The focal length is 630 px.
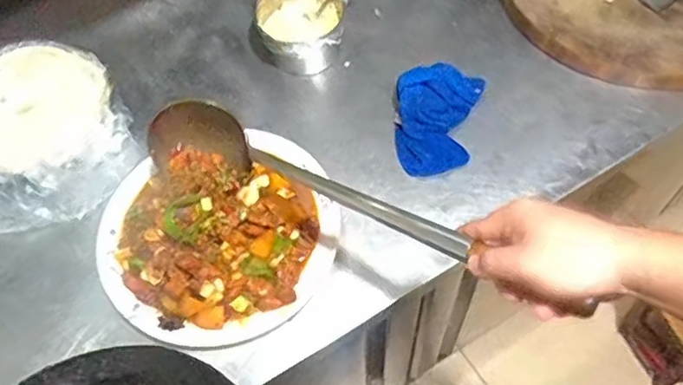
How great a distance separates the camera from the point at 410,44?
99.0cm

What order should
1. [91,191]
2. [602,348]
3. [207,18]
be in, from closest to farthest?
[91,191] → [207,18] → [602,348]

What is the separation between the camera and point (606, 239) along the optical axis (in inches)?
17.83

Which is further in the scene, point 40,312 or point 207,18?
point 207,18

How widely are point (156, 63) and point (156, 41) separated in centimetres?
5.1

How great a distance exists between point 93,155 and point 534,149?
23.47 inches

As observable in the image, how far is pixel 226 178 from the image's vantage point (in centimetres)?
75.2

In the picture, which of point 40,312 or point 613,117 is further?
point 613,117

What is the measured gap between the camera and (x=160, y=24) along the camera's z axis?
1.014m

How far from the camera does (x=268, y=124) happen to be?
2.936 feet

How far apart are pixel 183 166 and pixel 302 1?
0.363m

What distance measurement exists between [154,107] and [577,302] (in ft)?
2.242

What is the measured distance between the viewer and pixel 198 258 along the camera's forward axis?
0.739 m

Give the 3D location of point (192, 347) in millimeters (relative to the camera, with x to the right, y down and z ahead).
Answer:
(-169, 176, 710)

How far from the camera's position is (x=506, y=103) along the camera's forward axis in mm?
897

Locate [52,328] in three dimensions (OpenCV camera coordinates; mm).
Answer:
(-354, 166, 765)

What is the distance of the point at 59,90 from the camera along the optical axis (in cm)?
87.8

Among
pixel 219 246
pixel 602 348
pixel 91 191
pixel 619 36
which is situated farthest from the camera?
pixel 602 348

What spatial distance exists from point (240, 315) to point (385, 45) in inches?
19.40

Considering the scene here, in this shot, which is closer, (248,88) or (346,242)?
(346,242)

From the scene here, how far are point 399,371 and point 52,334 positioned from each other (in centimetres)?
76.7

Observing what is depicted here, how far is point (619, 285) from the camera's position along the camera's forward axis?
0.457m

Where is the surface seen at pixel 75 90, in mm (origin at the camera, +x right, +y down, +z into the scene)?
(-373, -143, 877)
